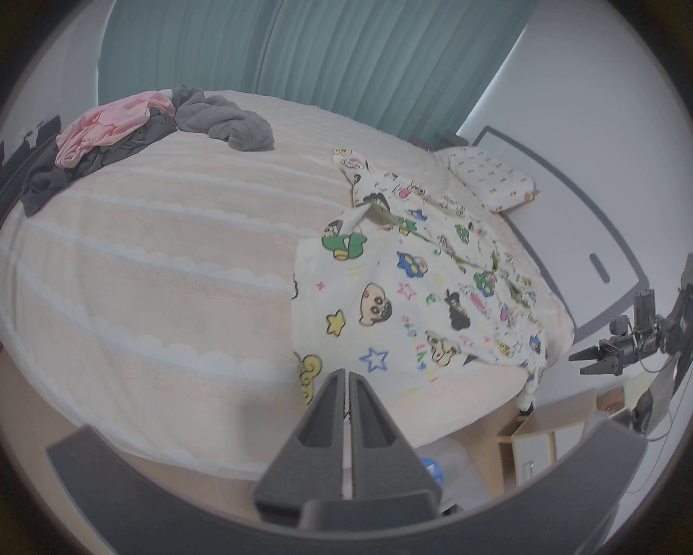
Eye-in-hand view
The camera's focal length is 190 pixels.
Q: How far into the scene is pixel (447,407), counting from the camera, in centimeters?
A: 15.2
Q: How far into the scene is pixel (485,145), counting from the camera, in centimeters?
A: 98.6
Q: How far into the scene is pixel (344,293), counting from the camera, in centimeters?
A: 17.1
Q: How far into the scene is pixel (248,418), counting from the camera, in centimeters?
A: 9.7
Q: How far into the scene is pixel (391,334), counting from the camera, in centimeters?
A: 17.1
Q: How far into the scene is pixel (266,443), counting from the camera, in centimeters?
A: 9.2
